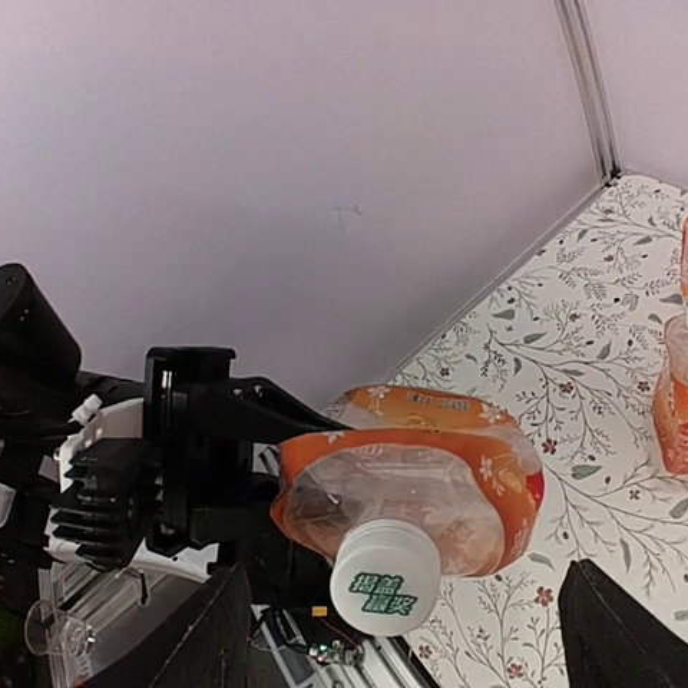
measured fingertip distance to the cap at (384,586) - 2.5 cm
